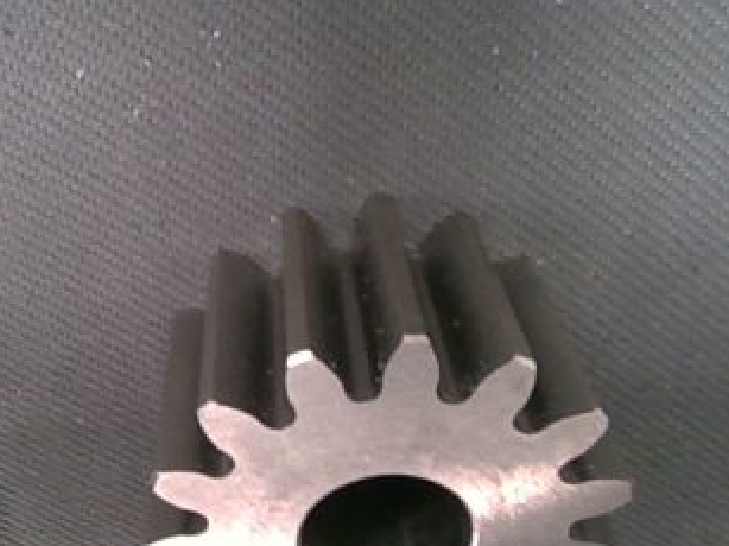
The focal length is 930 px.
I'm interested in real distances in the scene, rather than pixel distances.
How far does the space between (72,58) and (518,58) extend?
1.55 inches

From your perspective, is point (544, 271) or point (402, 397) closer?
point (402, 397)

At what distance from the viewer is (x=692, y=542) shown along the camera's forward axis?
117mm

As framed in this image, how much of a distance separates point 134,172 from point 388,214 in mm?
24

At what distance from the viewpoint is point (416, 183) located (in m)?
0.089

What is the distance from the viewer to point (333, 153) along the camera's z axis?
87 millimetres

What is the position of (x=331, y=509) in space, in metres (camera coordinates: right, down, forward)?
(-0.003, 0.022, 0.085)

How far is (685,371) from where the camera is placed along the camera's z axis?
104mm

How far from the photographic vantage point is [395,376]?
0.232 ft

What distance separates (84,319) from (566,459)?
49 millimetres

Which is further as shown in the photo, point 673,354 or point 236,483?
point 673,354

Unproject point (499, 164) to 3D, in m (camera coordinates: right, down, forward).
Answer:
(0.012, -0.010, 0.089)

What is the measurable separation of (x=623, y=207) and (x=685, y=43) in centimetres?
1.6

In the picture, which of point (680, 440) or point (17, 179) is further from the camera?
point (680, 440)

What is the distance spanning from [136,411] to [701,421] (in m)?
0.063

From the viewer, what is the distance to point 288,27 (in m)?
0.081

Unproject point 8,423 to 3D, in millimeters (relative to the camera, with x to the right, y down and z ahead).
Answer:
(-40, 17, 99)

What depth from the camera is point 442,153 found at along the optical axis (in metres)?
0.088

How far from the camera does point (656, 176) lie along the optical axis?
0.301 ft

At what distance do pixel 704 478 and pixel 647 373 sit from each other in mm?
18

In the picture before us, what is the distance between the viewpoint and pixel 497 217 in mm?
92
